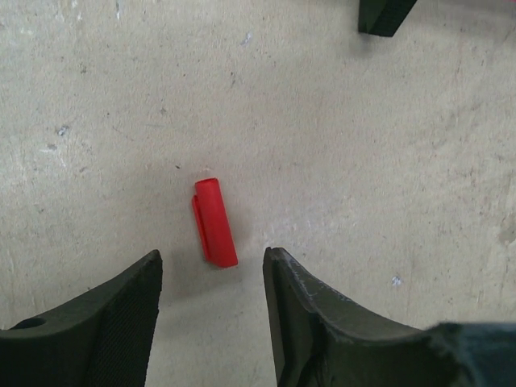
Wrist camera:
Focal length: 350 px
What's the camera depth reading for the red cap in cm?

16 centimeters

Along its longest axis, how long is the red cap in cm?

4 centimeters

